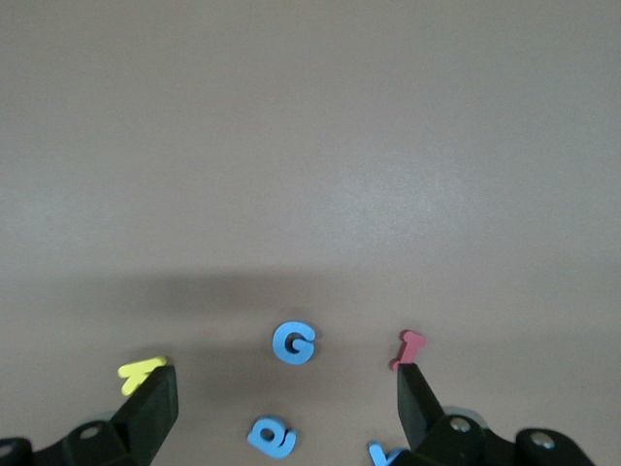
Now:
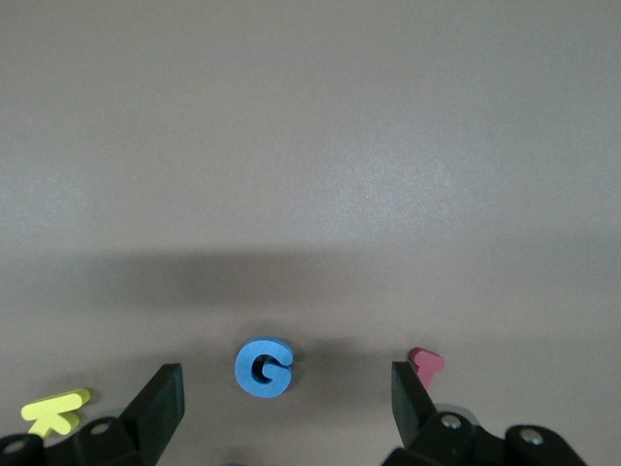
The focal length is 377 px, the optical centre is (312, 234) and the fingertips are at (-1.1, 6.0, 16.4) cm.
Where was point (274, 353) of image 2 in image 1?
[302, 331]
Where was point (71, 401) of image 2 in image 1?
[152, 364]
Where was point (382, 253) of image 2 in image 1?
[381, 260]
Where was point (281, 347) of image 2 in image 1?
[307, 327]
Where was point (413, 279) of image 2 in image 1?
[403, 279]
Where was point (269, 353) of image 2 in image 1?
[298, 331]
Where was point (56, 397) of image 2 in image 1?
[143, 361]
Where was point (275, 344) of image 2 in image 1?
[302, 324]
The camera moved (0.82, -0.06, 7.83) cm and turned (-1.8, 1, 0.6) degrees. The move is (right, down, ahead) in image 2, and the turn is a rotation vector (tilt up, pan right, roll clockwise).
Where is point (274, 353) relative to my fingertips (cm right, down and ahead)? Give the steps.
In image 1: (302, 331)
Lens distortion: small
With the camera's turn undone = (302, 331) rotated by (1.8, -1, -0.6) degrees = (296, 319)
Shift in y = 319 - 353 = -34 px
Pixels from centre = 319 - 234 = 85 px
Depth = (focal length · move down - pixels from centre · move ahead) / shift = (377 · (-0.06) - 85 · 7.83) / (-34) = (-22.62 - 665.55) / (-34) = -688.17 / (-34) = 20.2 cm
Right of the camera = (x - centre x) · depth / focal length = (274 - 312) · 20.2 / 377 = -2.0 cm
Down from the camera = (y - centre y) · depth / focal length = (353 - 234) · 20.2 / 377 = 6.4 cm
From the fingertips = (right, down, depth) - fingertips = (-2.0, 6.4, 20.2) - (-1.1, 6.0, 16.4) = (-0.9, 0.4, 3.8) cm
Would the fingertips close on that exact spot? no
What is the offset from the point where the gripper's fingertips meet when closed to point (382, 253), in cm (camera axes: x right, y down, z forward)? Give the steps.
In image 1: (381, 260)
Lens distortion: small
With the camera's turn undone = (381, 260) rotated by (1.8, -1, -0.6) degrees = (374, 247)
Shift in x = 374 - 382 = -8 px, too small to triangulate
Estimated depth ≈ 20.8 cm
Right of the camera = (x - centre x) · depth / focal length = (382 - 312) · 20.8 / 377 = 3.9 cm
Down from the camera = (y - centre y) · depth / focal length = (253 - 234) · 20.8 / 377 = 1.0 cm
From the fingertips = (right, down, depth) - fingertips = (3.9, 1.0, 20.8) - (-1.1, 6.0, 16.4) = (5.0, -5.0, 4.4) cm
Would the fingertips close on that exact spot? no
